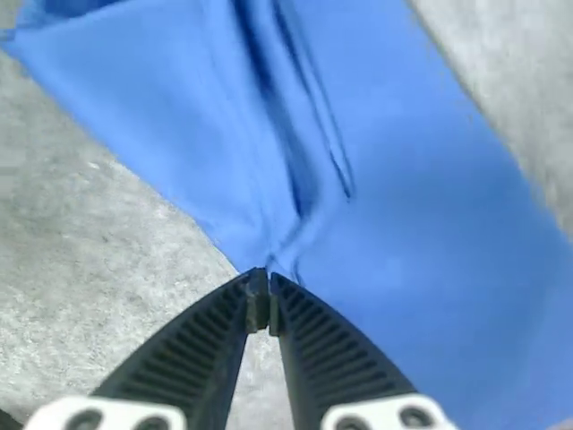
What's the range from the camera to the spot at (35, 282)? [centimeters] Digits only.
20.9

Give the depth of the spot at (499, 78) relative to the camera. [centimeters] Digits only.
16.7

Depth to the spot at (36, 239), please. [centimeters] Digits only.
19.9

